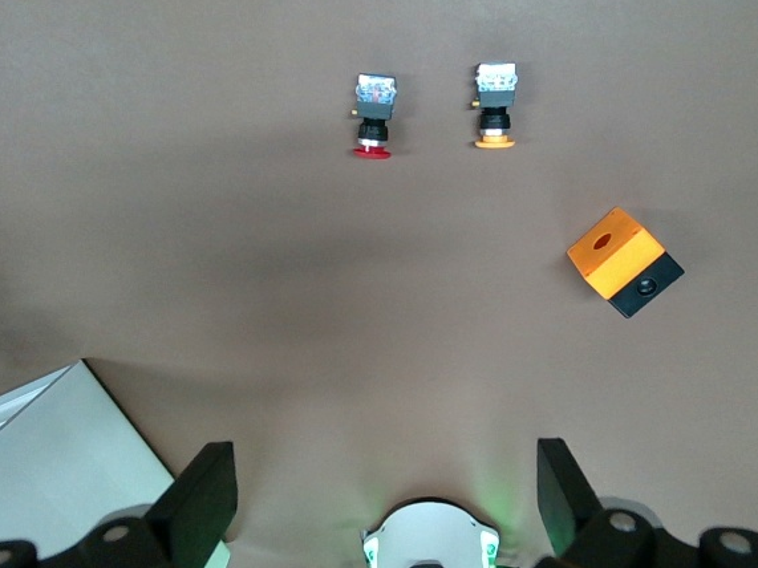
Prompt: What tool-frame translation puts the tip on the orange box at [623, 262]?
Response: right by 20.5 cm, then up by 2.3 cm, then forward by 32.0 cm

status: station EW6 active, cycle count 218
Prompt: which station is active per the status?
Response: The active station is EW6.

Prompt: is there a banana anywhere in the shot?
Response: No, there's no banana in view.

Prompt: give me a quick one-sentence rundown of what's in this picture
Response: A wrist camera view of a plain grey-brown surface with two small push-button switches, an orange and black block, a pale panel at the lower left and black gripper fingers at the bottom.

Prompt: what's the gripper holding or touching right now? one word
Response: Nothing

